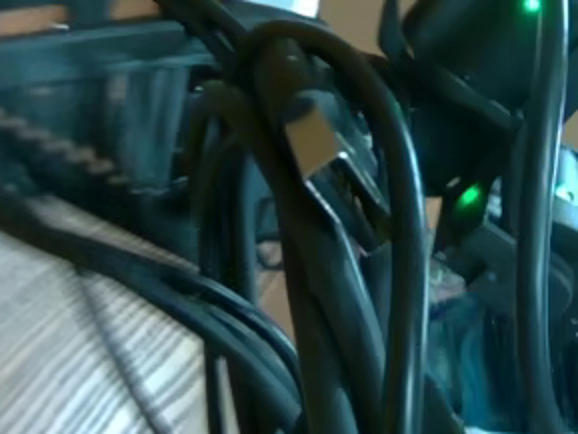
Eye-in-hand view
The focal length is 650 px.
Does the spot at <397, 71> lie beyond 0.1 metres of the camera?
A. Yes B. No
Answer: A
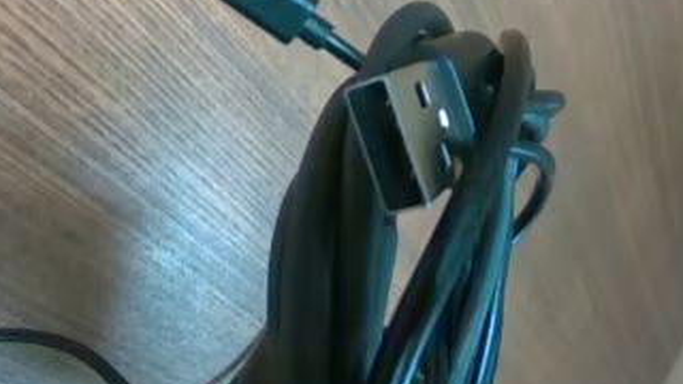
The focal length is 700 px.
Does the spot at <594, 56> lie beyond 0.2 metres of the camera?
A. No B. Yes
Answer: B
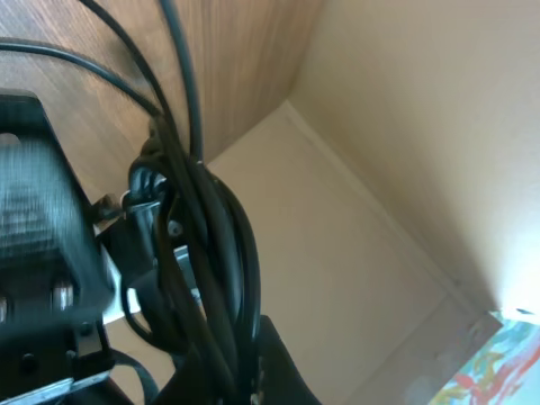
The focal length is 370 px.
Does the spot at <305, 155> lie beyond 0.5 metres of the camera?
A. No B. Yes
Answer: B
